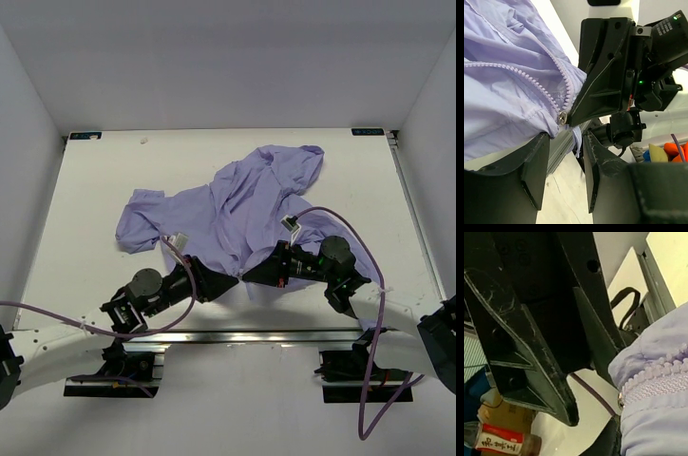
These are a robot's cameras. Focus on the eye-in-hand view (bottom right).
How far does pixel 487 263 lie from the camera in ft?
0.627

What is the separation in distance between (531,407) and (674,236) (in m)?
0.468

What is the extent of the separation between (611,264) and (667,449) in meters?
0.706

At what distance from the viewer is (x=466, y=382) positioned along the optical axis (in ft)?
4.243

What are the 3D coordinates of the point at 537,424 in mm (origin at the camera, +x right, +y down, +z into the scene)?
(-109, 233, 1029)

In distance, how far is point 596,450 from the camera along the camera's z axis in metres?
0.101

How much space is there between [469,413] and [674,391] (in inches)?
44.69

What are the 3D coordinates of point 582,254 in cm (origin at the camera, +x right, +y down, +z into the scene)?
(0.4, -5.0, 20.7)

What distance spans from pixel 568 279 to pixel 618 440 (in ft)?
0.399

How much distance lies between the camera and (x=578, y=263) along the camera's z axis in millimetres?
204

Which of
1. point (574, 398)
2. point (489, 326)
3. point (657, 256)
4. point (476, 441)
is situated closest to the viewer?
point (574, 398)

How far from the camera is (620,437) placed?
112 millimetres

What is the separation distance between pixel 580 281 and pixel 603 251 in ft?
1.901

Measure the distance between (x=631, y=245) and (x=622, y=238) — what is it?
0.075 ft

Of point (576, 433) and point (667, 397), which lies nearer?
point (667, 397)

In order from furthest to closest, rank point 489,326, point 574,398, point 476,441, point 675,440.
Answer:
1. point 476,441
2. point 489,326
3. point 574,398
4. point 675,440

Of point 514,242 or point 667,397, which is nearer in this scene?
point 667,397

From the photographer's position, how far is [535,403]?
195mm

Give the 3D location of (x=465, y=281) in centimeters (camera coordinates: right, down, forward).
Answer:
(-5.5, -3.1, 19.7)

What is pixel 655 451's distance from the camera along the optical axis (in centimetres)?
9.4

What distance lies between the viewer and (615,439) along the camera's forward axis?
0.360 ft

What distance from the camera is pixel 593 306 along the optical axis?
0.195 m

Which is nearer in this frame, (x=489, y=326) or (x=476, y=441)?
(x=489, y=326)
